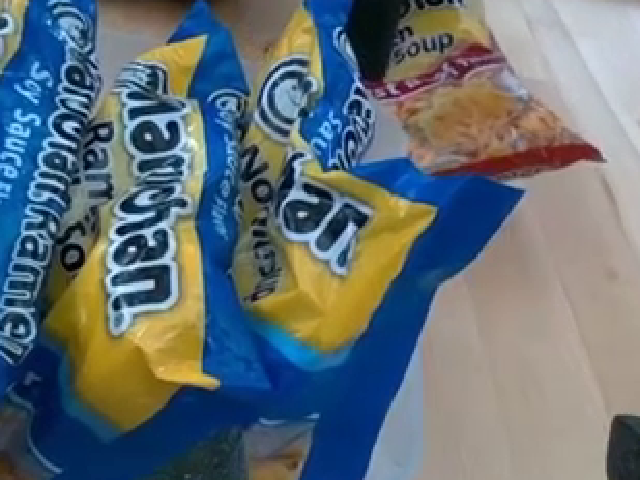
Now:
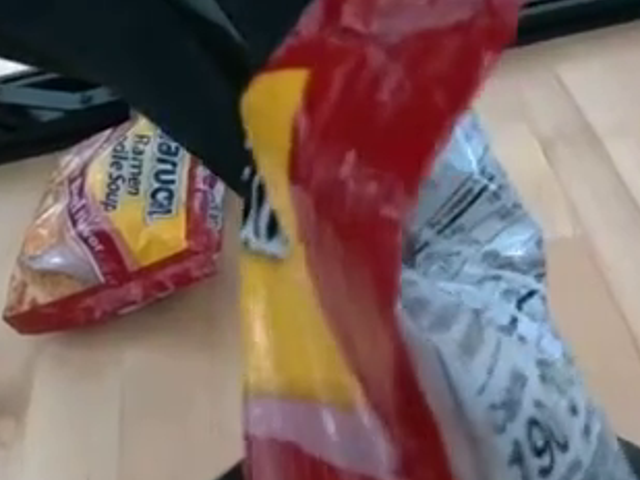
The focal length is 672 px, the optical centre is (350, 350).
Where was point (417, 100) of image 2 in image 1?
moved
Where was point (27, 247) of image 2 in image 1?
out of view
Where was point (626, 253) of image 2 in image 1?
[586, 104]
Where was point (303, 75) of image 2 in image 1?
moved
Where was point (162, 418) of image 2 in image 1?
hidden
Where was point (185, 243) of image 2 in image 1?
out of view
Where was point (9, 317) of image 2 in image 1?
out of view
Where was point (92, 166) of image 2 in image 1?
out of view
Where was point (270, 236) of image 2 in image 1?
moved
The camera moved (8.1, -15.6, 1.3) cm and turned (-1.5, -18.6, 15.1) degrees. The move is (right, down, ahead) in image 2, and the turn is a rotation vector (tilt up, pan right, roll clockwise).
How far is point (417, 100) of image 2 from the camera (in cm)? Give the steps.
In image 1: it moved, so can't triangulate
Depth ≈ 6.3 cm
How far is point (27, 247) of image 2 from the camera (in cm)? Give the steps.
In image 1: out of view, so can't triangulate
Depth ≈ 34.2 cm
